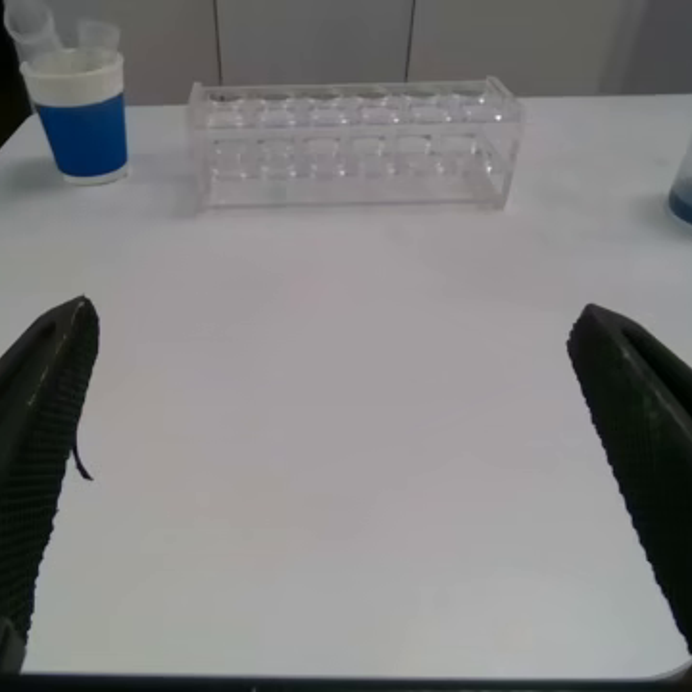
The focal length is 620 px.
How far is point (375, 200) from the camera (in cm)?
47.5
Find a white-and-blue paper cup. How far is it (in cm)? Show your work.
Pixel: (75, 77)
Edges: (71, 51), (78, 183)
Size in the image = sqrt((78 - 71)^2 + (183 - 51)^2) = 132 px
Real size: about 10.0 cm
Depth = focal length * real size / size in the image = 620 * 10.0 / 132 = 47.0 cm
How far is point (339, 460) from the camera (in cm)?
28.8
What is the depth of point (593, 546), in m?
0.252
